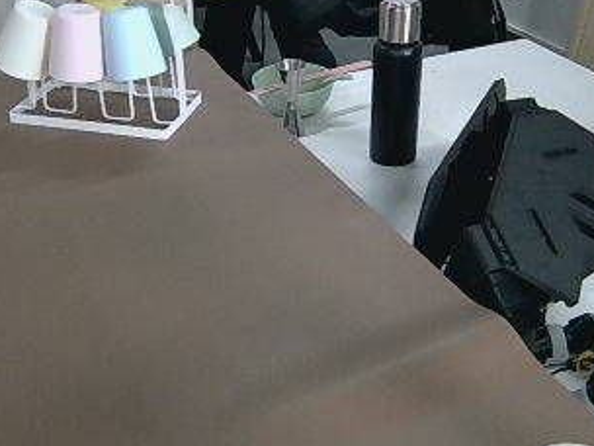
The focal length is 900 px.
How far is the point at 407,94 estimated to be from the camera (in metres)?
1.26

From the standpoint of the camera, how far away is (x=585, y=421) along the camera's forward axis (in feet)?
2.40

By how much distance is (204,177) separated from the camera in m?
1.09

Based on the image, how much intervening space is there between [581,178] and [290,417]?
18.06 inches

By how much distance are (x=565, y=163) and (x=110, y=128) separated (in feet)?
1.92

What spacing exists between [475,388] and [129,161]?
1.817 ft

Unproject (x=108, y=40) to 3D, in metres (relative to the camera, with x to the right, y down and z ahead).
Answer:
(-0.234, -0.228, 1.131)

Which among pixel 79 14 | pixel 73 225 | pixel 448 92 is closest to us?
pixel 73 225

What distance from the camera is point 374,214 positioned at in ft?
3.32

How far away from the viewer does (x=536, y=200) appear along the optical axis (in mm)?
949

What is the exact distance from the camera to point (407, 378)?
0.78m

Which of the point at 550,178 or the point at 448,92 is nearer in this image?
the point at 550,178

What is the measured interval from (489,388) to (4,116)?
791 millimetres

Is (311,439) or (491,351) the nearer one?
(311,439)

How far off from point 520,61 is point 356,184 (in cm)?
56.5

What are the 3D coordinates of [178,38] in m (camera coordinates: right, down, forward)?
(-0.157, -0.246, 1.203)

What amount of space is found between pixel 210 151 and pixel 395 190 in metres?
0.27

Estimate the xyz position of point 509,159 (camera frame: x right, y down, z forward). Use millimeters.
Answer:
(229, -69, 964)

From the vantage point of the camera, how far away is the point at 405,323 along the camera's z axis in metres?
0.84

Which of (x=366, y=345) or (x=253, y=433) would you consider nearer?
(x=253, y=433)

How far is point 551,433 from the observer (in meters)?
0.72

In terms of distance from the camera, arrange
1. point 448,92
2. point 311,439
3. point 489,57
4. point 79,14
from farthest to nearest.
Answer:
1. point 489,57
2. point 448,92
3. point 79,14
4. point 311,439

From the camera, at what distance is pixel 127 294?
0.89 m
